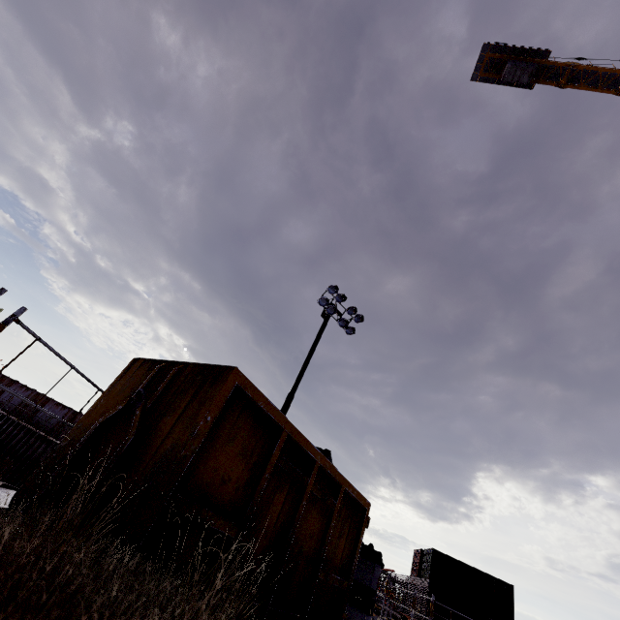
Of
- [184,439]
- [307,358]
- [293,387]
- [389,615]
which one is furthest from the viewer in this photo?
[389,615]

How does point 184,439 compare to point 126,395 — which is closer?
point 184,439

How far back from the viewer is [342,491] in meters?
4.16

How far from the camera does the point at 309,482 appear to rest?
3.57 meters

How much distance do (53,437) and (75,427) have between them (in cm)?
2757

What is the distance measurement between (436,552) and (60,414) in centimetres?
3198

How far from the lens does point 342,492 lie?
13.6 ft

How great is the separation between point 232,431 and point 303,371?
11982mm

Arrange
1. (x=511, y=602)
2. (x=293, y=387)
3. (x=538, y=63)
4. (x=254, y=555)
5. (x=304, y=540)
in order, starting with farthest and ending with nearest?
(x=538, y=63) → (x=511, y=602) → (x=293, y=387) → (x=304, y=540) → (x=254, y=555)

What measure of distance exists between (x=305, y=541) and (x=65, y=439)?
2.82m

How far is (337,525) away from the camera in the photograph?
4129 mm

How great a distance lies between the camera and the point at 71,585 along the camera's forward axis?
1309 mm

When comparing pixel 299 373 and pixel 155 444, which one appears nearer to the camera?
pixel 155 444

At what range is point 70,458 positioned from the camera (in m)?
2.75

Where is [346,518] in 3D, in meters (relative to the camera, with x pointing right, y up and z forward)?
(0.51, -2.91, 4.32)

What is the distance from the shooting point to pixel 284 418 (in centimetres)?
324

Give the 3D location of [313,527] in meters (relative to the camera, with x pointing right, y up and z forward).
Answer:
(0.04, -2.59, 3.69)

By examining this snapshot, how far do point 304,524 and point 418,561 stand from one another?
32.6 meters

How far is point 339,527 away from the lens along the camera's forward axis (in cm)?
416

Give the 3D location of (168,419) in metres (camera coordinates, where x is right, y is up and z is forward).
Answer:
(-1.21, -0.94, 2.65)

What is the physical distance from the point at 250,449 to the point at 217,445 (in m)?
0.41

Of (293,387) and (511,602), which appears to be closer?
(293,387)

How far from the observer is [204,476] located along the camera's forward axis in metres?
2.53
